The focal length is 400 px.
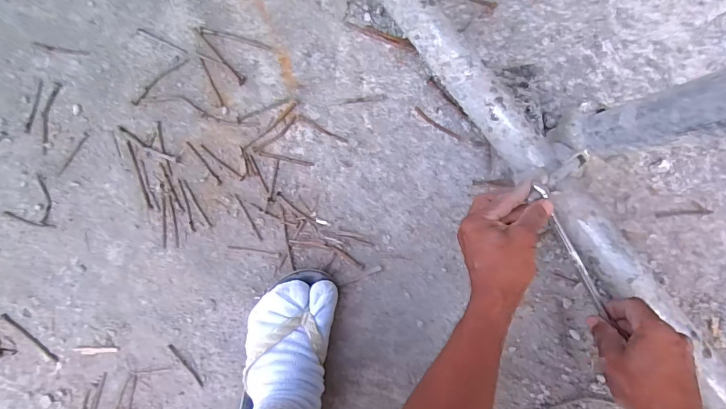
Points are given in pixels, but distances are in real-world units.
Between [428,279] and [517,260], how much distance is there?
19.0 cm

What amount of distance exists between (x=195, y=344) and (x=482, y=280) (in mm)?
412

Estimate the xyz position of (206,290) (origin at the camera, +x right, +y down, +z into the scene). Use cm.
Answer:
(-21.8, 12.0, 56.2)

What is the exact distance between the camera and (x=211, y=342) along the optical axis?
56.4 cm

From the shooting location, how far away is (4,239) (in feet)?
1.904

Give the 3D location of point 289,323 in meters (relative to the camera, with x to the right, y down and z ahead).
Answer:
(-0.092, 0.150, 0.511)

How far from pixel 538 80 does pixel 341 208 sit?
1.019 feet

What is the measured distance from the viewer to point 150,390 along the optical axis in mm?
572

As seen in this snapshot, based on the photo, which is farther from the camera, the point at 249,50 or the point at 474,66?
the point at 249,50

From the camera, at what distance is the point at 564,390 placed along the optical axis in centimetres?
55.3

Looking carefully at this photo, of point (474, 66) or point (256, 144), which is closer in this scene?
point (474, 66)

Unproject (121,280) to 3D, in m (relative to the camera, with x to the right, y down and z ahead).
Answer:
(-0.336, 0.105, 0.563)

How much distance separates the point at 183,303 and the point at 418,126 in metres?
0.406

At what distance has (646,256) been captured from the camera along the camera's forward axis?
0.546m

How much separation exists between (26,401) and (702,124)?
847 millimetres

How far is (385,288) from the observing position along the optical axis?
1.803 ft

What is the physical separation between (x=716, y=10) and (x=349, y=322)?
2.083 ft

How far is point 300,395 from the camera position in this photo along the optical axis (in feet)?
1.549

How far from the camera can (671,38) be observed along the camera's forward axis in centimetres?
53.1

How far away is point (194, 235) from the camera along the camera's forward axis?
1.834ft

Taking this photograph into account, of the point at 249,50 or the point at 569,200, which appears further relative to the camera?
the point at 249,50
